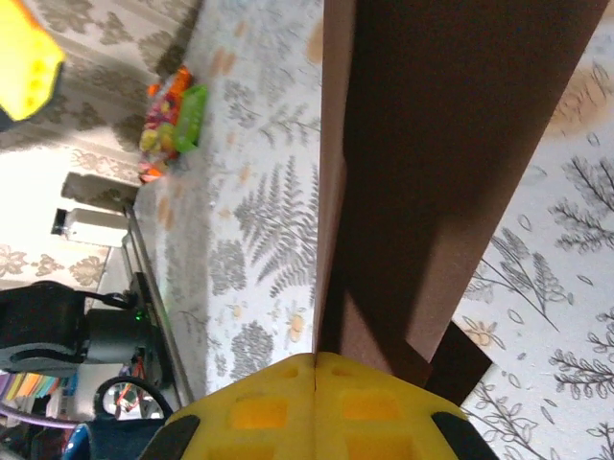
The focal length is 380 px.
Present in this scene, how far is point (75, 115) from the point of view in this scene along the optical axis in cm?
58.8

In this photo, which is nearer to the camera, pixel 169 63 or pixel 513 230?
pixel 513 230

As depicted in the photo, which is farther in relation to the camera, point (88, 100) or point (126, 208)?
point (126, 208)

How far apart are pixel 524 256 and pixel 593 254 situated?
0.073 feet

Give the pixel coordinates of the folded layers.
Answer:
(451, 144)

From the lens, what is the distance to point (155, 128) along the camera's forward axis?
19.63 inches

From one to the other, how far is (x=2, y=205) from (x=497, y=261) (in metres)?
0.724

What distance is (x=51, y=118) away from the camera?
1.887 feet

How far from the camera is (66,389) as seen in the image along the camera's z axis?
730mm

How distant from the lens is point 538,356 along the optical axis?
5.32 inches

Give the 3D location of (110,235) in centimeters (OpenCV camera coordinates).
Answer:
(-32.7, 0.9, 61.2)

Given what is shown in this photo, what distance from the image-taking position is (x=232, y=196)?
0.349 metres

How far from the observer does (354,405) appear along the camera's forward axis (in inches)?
2.75

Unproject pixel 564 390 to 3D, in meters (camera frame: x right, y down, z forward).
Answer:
(0.088, 0.055, 0.127)

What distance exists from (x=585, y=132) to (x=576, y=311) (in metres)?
0.066

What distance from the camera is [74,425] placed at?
36.5 centimetres

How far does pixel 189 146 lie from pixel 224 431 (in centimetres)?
43.4

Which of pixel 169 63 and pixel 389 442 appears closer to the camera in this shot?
pixel 389 442
